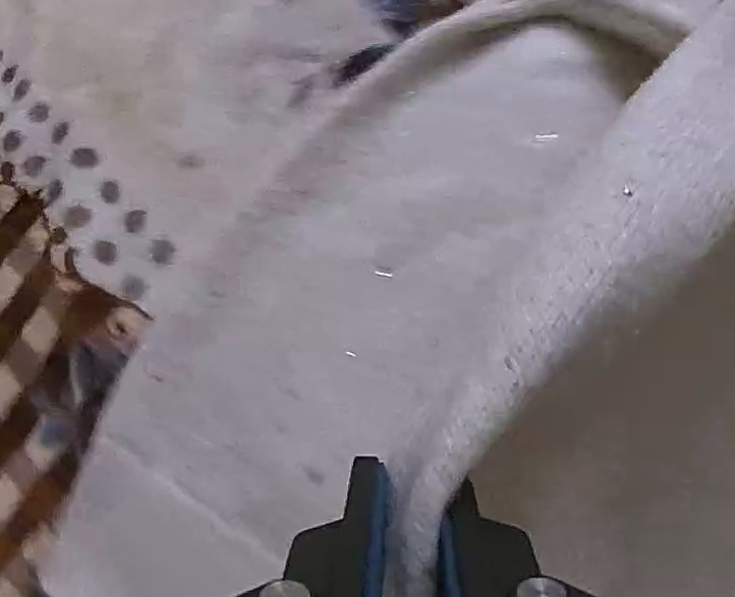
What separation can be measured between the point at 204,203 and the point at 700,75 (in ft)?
0.574

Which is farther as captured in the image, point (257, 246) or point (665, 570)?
point (257, 246)

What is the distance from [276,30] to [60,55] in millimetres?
109

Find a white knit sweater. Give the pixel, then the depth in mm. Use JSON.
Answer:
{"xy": [450, 190], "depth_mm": 215}

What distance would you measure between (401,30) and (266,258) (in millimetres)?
116

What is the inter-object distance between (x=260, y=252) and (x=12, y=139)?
0.457 ft

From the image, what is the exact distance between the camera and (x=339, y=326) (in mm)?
211

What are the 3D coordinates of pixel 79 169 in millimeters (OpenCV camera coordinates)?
(-121, -54, 239)

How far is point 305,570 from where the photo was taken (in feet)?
0.275

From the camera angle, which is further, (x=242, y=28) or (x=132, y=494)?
(x=242, y=28)

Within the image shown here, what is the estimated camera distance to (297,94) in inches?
9.47

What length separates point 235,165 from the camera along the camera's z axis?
0.233 meters

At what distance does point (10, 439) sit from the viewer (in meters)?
0.207

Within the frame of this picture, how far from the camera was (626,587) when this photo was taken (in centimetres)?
17.8

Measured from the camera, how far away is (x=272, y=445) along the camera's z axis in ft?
0.663

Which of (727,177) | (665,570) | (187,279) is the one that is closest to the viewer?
(727,177)

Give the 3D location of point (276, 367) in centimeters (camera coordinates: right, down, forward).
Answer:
(-3.1, 2.3, 20.9)

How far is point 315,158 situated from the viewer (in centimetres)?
22.6
